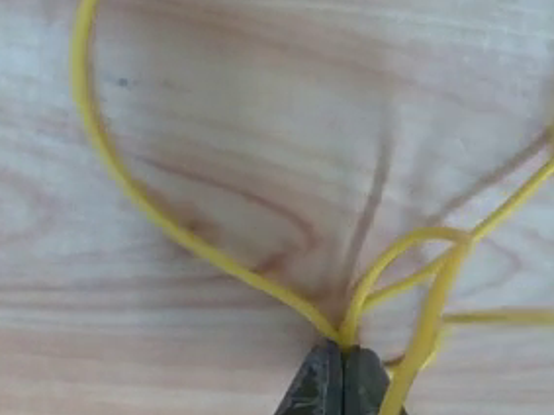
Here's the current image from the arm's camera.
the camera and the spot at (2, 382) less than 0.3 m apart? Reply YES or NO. YES.
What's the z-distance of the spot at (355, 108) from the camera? 0.127 m or so.
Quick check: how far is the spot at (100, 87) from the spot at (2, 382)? roughly 0.060 m
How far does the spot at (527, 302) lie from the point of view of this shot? Estimated at 0.146 m.
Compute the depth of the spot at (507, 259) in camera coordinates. It's about 0.142 m away.
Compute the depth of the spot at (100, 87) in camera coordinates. I'd say 0.125 m.
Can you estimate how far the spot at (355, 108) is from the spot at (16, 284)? Best guess: 0.062 m.
